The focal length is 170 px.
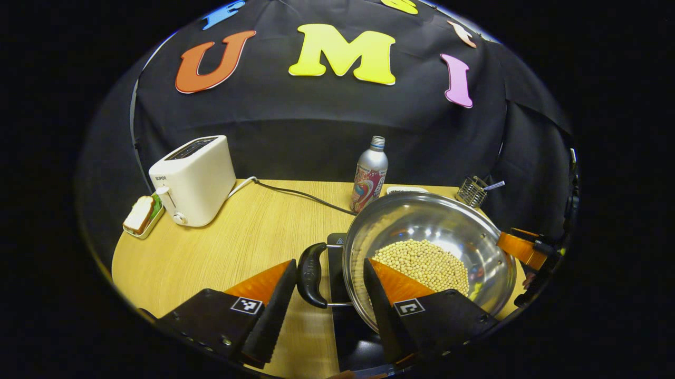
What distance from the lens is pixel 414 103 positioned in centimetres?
45.7

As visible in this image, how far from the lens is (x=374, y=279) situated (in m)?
0.11

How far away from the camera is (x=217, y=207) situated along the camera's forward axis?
1.036 ft

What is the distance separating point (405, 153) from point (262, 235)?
529 millimetres

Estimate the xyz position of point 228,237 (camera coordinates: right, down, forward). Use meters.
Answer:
(-0.212, 0.099, 0.272)

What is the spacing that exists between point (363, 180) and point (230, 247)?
29.4cm

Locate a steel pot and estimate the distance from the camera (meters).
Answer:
[422,218], 0.227 meters

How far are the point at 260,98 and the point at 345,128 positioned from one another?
1.001 ft

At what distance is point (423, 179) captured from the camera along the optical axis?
23.79 inches

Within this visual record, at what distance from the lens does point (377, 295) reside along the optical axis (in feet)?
0.31

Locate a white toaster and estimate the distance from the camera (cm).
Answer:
(192, 179), 22.5 cm

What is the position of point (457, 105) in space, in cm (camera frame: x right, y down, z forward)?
(47.7, -39.4, 44.6)

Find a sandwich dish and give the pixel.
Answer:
(140, 216)

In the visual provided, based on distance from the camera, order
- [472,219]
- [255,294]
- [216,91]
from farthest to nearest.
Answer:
[216,91] → [472,219] → [255,294]

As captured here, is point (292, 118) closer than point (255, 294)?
No

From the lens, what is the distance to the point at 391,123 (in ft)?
1.62

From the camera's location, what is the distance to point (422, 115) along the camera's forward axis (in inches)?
18.88

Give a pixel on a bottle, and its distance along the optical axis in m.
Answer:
(368, 179), 0.316 m

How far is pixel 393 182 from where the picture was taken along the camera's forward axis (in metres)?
0.61

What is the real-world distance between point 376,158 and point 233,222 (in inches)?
12.97

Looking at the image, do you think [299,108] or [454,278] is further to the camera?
[299,108]

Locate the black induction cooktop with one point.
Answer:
(356, 337)
